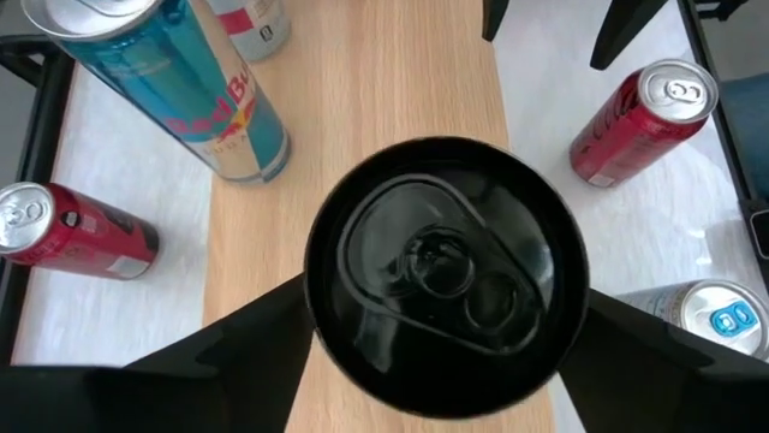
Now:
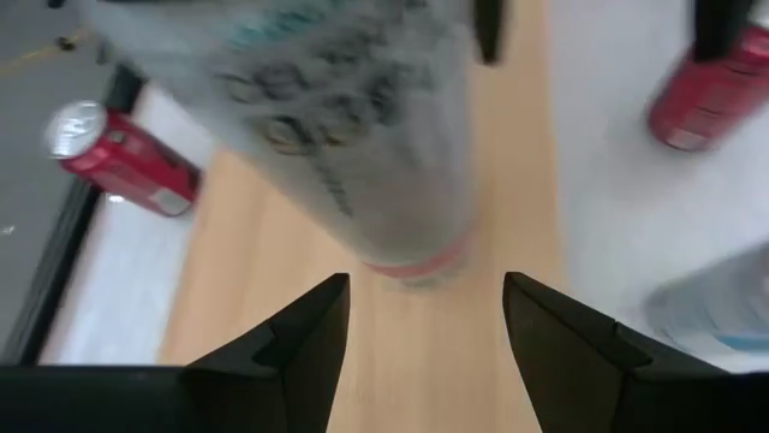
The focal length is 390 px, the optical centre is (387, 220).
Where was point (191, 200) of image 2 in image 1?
[151, 260]
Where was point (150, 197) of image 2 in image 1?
[108, 269]
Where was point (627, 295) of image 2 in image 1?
hidden
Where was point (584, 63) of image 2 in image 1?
[516, 105]
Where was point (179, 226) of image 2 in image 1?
[138, 287]
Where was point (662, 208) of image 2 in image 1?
[586, 237]
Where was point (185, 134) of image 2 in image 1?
[125, 184]
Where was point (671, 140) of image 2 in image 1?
[588, 179]
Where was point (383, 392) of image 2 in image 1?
out of view
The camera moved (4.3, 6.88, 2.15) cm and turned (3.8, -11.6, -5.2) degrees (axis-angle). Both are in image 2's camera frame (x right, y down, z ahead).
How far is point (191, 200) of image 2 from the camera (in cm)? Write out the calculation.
Same point in image 1: (151, 260)
Lens distortion: small
Without the rotation = (151, 260) rotated by (-3.8, 11.6, 5.2) degrees = (244, 265)
Disparity in y = 265 - 200 = 65 px
Pixels from centre = 265 - 220 = 45 px
Depth = (focal length × move down - pixels from centre × move ahead) / disparity = (390 × 6.88 - 45 × 2.15) / 65 = (2683.2 - 96.75) / 65 = 2586.45 / 65 = 39.8 cm
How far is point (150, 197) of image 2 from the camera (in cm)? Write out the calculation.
Same point in image 1: (108, 269)
Lens distortion: small
Without the rotation = (108, 269) rotated by (-3.8, 11.6, 5.2) degrees = (208, 269)
Disparity in y = 269 - 197 = 72 px
Pixels from centre = 269 - 220 = 49 px
Depth = (focal length × move down - pixels from centre × move ahead) / disparity = (390 × 6.88 - 49 × 2.15) / 72 = (2683.2 - 105.35) / 72 = 2577.85 / 72 = 35.8 cm
